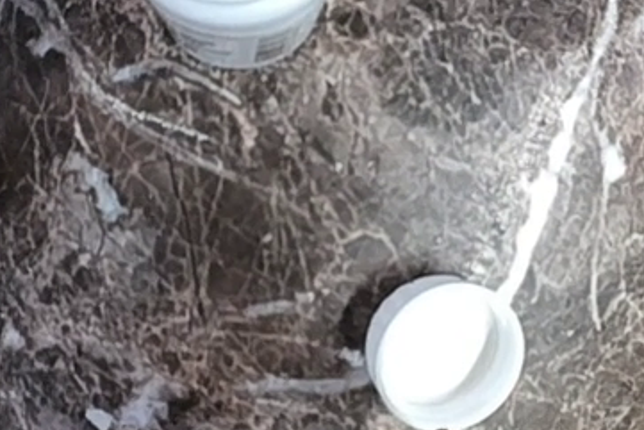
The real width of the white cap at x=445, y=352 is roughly 3 cm.
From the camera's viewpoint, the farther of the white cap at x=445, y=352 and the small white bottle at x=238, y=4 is the white cap.
